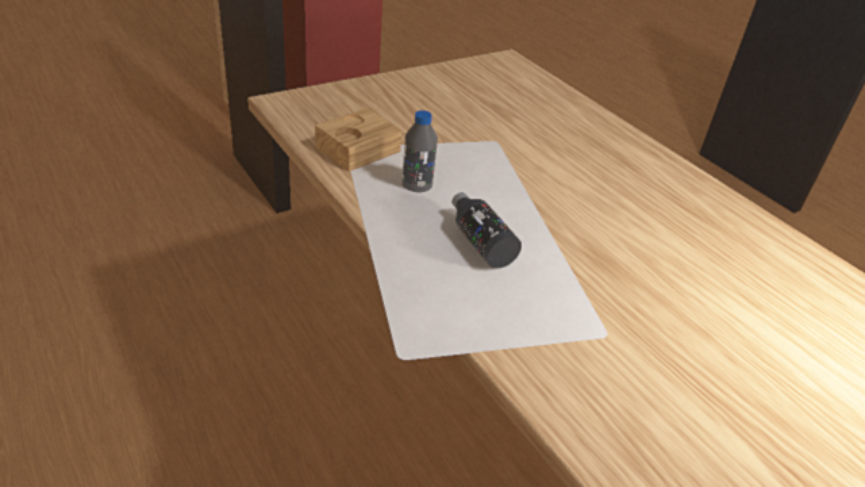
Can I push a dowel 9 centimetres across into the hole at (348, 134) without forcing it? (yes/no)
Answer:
no
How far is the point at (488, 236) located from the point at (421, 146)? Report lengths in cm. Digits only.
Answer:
22
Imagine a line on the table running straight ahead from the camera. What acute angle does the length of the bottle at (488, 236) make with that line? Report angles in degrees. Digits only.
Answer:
30
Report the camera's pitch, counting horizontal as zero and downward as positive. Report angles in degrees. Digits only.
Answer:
38
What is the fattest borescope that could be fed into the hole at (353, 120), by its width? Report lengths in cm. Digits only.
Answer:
4
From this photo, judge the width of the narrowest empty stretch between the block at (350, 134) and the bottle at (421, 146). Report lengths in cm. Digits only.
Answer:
8
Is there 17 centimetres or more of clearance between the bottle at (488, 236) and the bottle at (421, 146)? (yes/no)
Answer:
no
